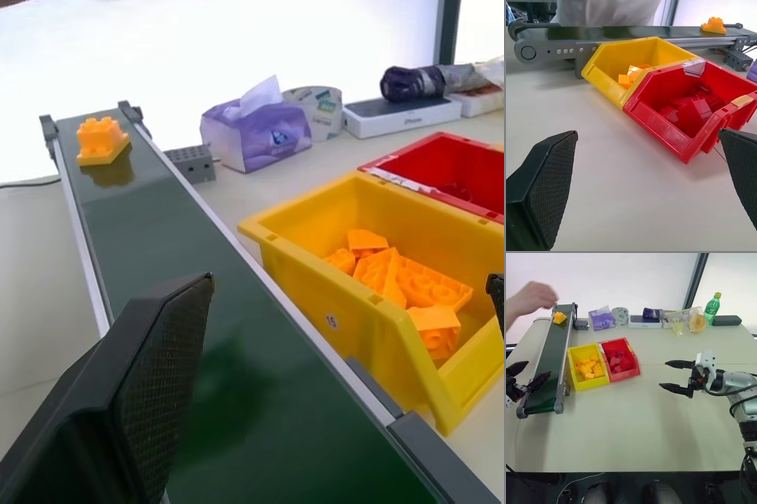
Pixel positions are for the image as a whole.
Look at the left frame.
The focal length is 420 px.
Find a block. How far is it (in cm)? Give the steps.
Pixel: (102, 139)
Endpoints: (78, 143), (129, 139)
Size in pixels = √((129 - 78)² + (143 - 139)²) = 51 px
Physical size ≈ 5.1 cm
Depth = focal length · physical size / size in pixels = 420 · 5.1 / 51 = 42.0 cm
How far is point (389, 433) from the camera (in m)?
0.157
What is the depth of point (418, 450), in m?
0.148
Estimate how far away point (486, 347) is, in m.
0.230
